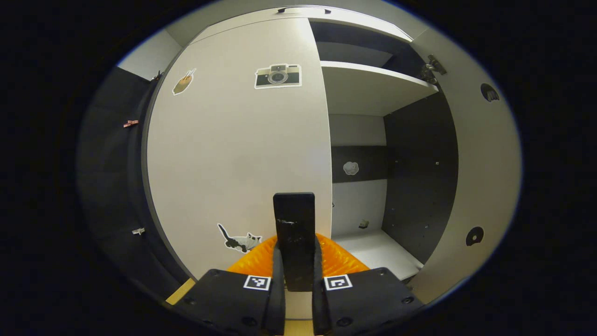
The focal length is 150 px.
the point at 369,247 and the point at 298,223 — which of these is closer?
the point at 298,223

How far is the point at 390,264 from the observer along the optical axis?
23.8 centimetres

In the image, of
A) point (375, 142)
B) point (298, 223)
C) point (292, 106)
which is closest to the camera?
point (298, 223)

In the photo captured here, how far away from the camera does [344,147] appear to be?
42.1cm

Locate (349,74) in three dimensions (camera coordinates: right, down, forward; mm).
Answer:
(81, -168, 173)

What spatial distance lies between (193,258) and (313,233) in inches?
8.41

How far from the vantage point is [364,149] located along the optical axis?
0.417m

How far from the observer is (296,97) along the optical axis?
0.134m

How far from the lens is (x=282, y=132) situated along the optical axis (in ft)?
0.453

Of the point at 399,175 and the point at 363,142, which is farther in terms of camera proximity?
the point at 363,142

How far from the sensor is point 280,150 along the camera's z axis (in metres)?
0.140

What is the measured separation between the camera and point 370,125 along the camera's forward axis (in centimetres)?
40.5

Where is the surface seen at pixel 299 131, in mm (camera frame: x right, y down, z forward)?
(3, -43, 137)

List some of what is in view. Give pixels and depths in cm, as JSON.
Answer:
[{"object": "shelf", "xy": [368, 88], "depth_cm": 21.4}]

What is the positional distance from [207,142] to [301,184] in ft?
0.369

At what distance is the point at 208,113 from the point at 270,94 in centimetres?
7.4

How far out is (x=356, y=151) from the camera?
0.421 metres

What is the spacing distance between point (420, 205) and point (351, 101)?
323 millimetres
